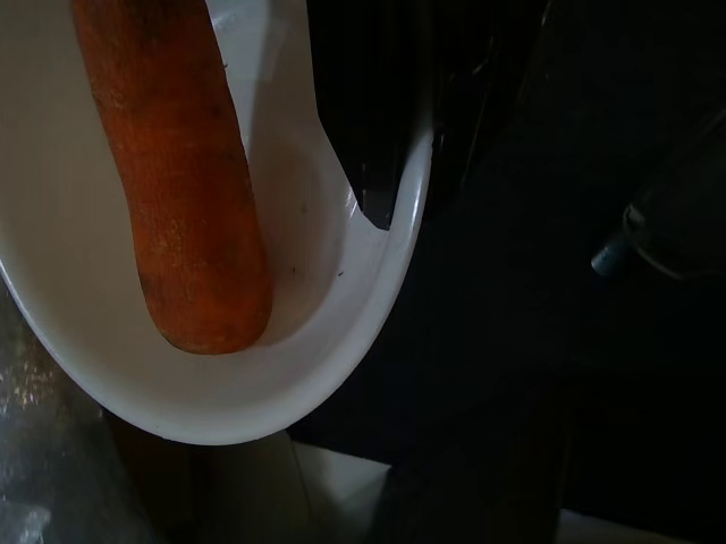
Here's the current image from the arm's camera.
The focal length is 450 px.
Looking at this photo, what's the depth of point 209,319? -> Approximately 4.1 in.
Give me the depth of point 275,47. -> About 5.3 in from the camera.
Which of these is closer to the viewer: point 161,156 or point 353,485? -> point 161,156
